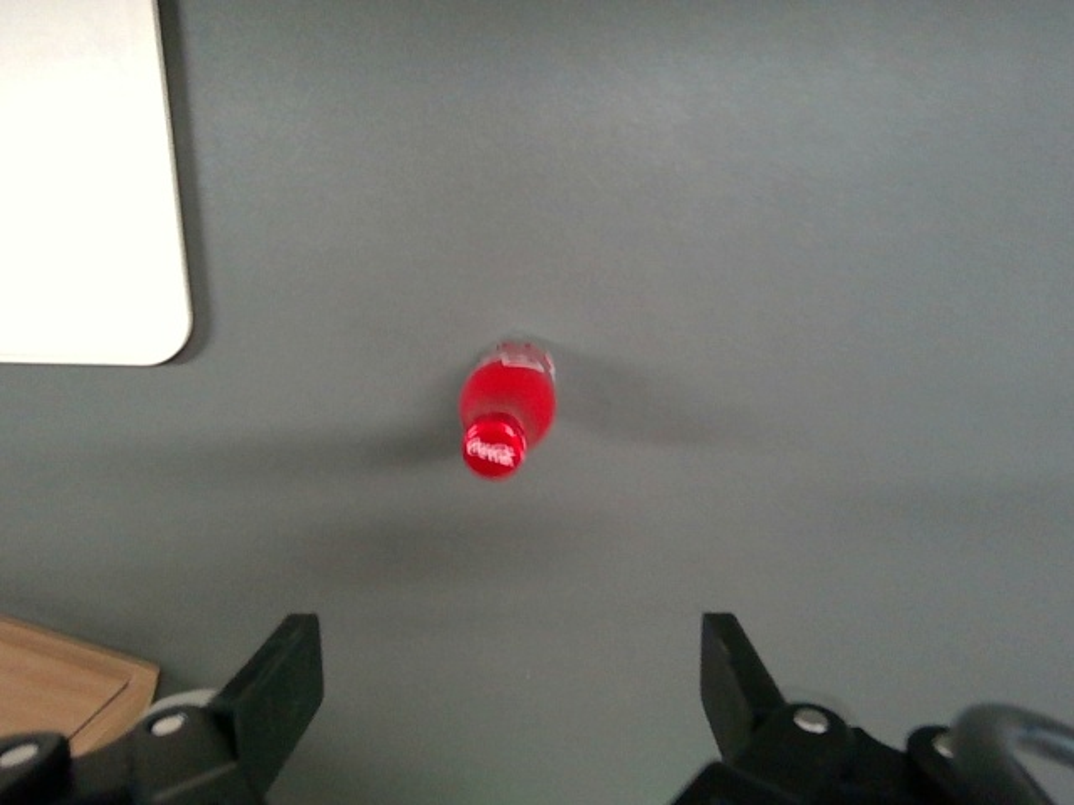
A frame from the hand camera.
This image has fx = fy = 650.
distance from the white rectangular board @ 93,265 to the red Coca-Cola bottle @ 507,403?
Roughly 0.334 m in a straight line.
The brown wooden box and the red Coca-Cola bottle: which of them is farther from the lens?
I'd go with the brown wooden box.
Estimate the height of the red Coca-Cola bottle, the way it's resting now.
It stands 0.185 m high.
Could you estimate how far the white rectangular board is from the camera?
The white rectangular board sits about 0.433 m away.
